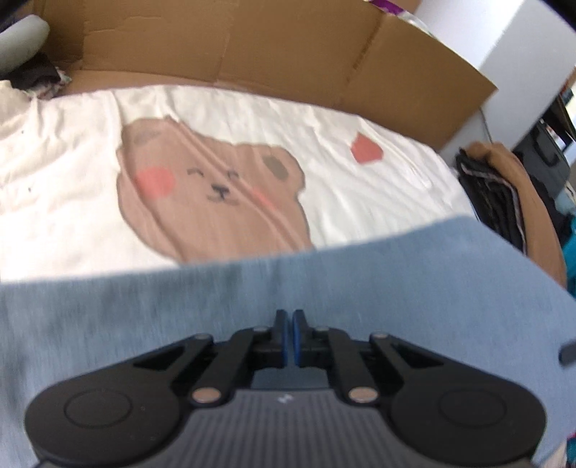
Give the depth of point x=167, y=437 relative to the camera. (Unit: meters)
0.043 meters

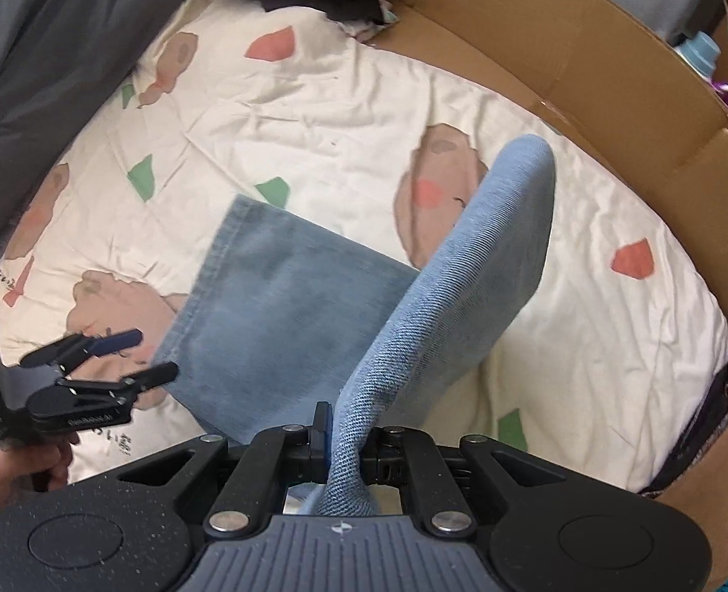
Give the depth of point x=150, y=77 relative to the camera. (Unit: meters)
0.472 meters

